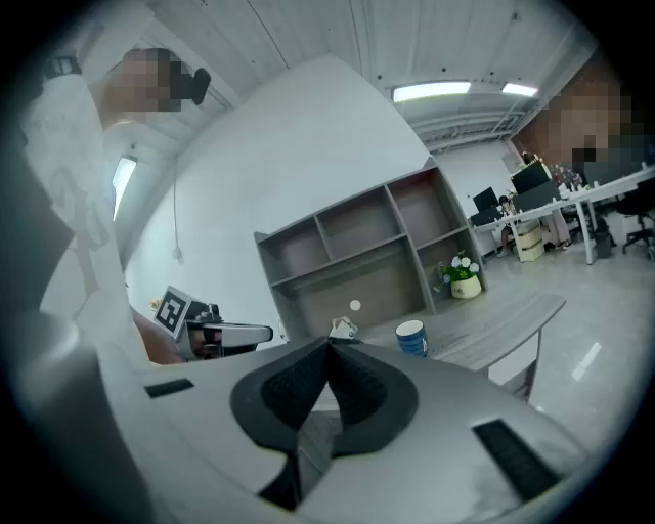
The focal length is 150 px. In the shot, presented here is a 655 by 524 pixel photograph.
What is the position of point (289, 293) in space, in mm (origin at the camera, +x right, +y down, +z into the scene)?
(-210, 183, 799)

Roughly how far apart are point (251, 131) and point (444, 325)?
5.347 feet

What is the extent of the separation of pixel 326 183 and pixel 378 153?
0.322 meters

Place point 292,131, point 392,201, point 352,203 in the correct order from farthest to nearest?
point 292,131 > point 352,203 > point 392,201

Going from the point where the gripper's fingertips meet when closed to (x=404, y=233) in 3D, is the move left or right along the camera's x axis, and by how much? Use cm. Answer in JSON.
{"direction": "right", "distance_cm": 30.1}

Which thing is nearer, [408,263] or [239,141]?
[408,263]

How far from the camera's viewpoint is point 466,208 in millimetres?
2469

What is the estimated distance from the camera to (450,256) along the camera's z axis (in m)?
0.627

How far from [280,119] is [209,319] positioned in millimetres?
1270

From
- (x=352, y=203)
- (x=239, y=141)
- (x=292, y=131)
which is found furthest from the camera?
(x=239, y=141)

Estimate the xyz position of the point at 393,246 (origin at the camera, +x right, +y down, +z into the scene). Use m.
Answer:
(0.305, -0.061, 0.687)

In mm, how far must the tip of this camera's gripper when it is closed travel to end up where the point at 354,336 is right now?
634

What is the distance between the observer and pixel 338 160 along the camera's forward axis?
748 millimetres

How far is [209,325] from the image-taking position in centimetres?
19.5

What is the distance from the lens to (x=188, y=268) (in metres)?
1.042

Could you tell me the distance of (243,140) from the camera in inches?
36.06

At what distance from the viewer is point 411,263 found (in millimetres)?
635

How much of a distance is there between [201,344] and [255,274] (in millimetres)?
721

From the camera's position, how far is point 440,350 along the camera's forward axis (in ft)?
1.106

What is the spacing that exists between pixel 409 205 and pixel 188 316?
2.817 ft

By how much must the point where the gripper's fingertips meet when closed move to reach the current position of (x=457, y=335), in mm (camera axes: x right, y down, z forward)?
(399, 177, 249)

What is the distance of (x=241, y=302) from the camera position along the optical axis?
2.953 feet

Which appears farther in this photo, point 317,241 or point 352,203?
point 317,241

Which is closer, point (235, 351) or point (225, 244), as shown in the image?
point (235, 351)

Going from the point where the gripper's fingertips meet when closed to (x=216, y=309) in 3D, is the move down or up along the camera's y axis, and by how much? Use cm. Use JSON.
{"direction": "down", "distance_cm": 4.2}

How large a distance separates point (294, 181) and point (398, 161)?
0.575 meters

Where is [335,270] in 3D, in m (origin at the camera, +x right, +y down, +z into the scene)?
(0.034, 0.057, 0.749)
